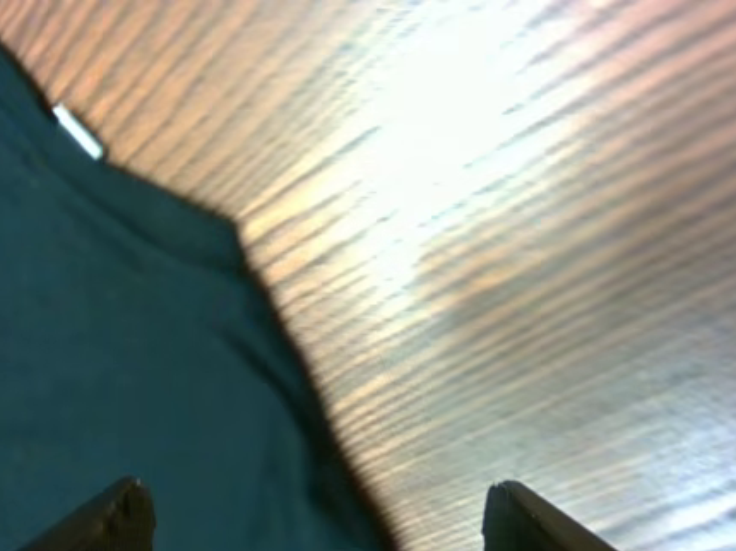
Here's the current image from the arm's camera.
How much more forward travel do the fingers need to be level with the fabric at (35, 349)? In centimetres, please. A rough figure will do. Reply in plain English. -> Ignoring sideways offset, the fabric at (35, 349) is ahead of the fingertips along the approach axis by 17 cm.
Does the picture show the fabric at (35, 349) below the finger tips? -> No.
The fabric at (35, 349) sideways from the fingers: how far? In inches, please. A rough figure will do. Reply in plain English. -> Compared with the fingertips, the fabric at (35, 349) sits off to the side by 6 in left.
